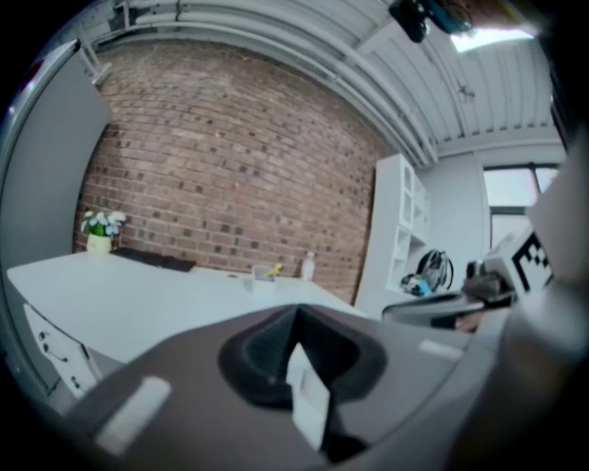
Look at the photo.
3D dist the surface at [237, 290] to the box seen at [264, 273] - 14 cm
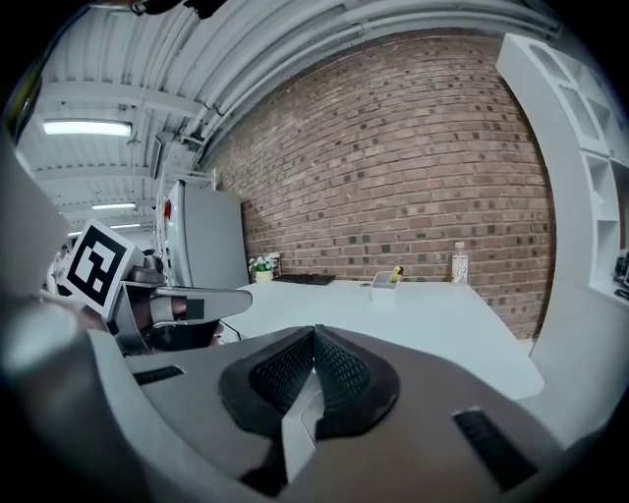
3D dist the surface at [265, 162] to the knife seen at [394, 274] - 121 cm
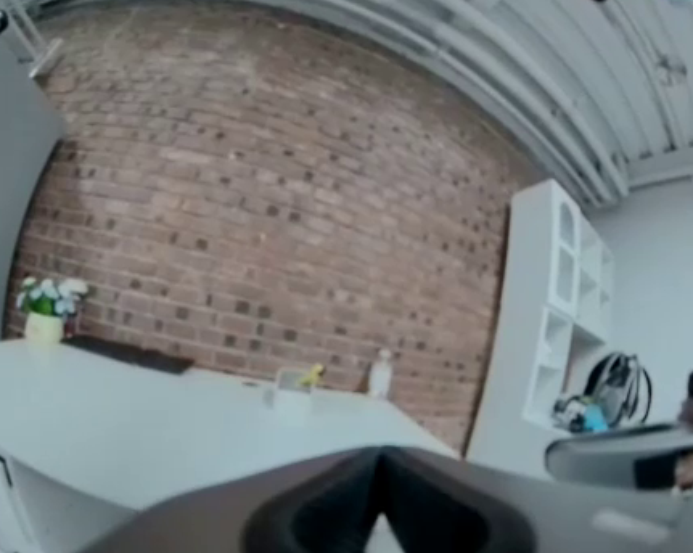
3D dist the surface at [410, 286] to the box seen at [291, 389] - 62 cm
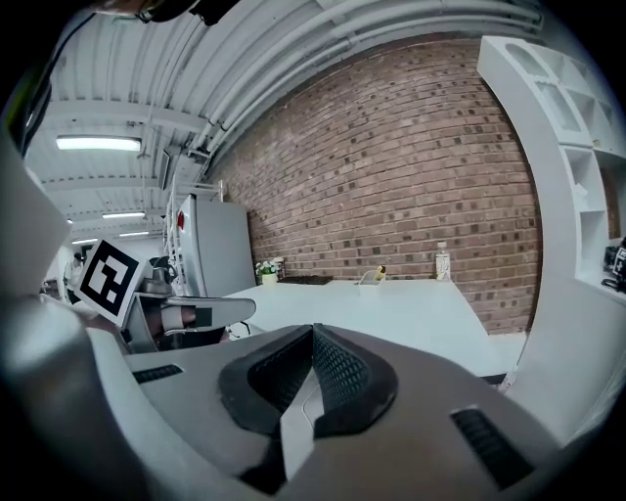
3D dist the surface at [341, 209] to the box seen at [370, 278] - 45 cm
